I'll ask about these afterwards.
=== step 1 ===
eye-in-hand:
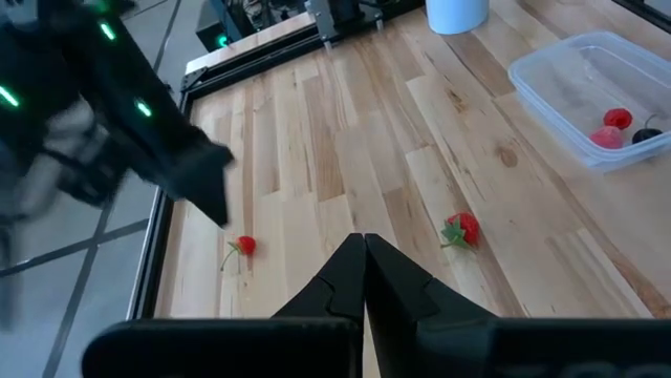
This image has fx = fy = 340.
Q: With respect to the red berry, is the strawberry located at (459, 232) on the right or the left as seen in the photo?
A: Left.
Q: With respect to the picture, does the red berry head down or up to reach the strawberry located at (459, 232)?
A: Down.
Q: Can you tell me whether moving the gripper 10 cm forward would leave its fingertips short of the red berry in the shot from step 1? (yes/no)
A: Yes.
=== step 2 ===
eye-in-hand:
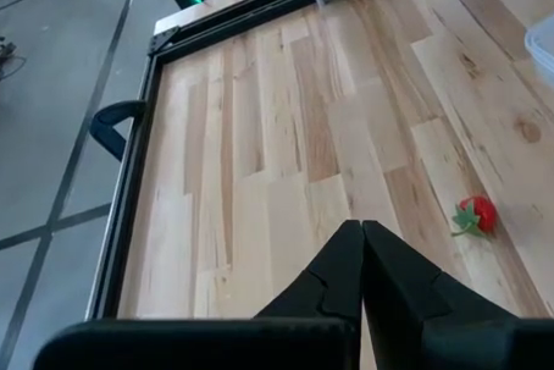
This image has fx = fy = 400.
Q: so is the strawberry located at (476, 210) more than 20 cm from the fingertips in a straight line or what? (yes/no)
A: Yes.
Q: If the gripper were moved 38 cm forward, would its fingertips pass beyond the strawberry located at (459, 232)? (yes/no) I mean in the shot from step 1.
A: Yes.
